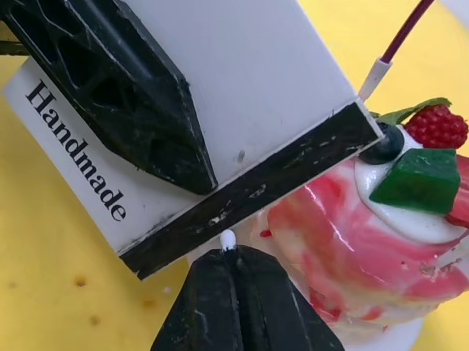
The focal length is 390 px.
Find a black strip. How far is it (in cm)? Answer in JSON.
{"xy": [347, 131], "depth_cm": 9.2}
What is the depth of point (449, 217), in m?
0.125
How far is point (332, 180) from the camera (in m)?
0.133
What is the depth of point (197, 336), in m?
0.064
